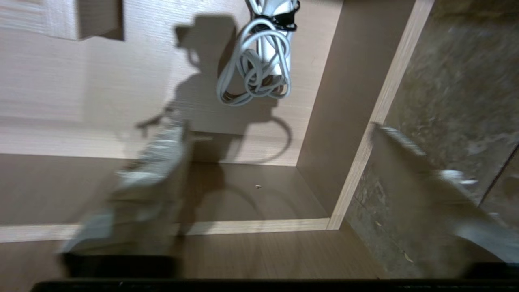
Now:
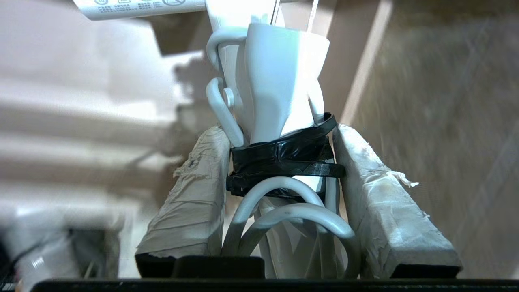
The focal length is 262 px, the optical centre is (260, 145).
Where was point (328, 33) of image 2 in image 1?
[337, 32]
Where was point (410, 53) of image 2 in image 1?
[455, 62]
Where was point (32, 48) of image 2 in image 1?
out of view
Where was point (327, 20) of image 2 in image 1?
[336, 13]
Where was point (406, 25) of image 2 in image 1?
[451, 18]
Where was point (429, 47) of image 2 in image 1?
[488, 56]
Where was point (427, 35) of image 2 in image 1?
[486, 37]
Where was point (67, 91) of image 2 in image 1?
out of view
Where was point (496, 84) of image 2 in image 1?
out of view
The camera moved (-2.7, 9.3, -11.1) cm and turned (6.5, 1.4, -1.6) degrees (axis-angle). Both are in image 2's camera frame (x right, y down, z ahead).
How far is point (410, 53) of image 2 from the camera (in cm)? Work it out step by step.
Match in image 1: (455, 62)
Lens distortion: small
With the camera's turn undone = (455, 62) rotated by (-6.5, -1.4, 1.6) degrees = (442, 100)
Shift in y = 100 − 53 = 47 px
Pixels from centre = 100 − 145 = -45 px
Depth = (focal length × move down − pixels from centre × move ahead) / shift = (262 × 9.3 − (-45) × (-11.1)) / 47 = (2436.6 − 499.5) / 47 = 1937.1 / 47 = 41.2 cm
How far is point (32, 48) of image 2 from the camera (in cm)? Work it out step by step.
Match in image 1: out of view, so can't triangulate
Depth by eye ≈ 35.4 cm
